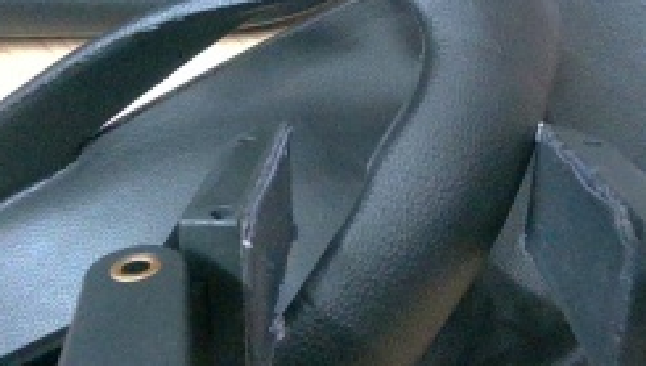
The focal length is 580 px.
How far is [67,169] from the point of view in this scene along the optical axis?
0.155 metres

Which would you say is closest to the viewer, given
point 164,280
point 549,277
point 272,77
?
point 164,280

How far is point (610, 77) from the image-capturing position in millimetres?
150

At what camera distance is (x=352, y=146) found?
13.9cm

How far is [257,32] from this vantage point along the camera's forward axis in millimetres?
183

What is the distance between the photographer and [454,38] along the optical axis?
94 millimetres

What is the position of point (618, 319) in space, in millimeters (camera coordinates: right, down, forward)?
(38, 18, 72)

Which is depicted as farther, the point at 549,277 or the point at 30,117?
the point at 30,117

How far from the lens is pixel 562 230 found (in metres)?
0.087

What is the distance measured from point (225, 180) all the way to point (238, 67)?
0.088 meters

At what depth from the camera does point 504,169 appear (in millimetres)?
90

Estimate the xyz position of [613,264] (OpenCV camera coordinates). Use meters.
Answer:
(0.037, 0.010, 0.072)

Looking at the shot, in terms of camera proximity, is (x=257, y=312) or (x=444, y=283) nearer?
(x=257, y=312)

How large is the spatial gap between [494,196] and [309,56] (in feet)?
0.291

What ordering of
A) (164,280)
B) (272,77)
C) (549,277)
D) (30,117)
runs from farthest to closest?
(272,77) → (30,117) → (549,277) → (164,280)

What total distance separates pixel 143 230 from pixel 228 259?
0.215 feet

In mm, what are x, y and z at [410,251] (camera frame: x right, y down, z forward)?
(15, 12, 99)

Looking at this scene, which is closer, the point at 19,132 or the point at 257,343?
the point at 257,343

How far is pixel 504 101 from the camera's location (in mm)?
91

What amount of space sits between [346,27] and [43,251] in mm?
98

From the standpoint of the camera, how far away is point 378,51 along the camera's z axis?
0.526 feet

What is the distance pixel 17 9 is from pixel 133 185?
91mm
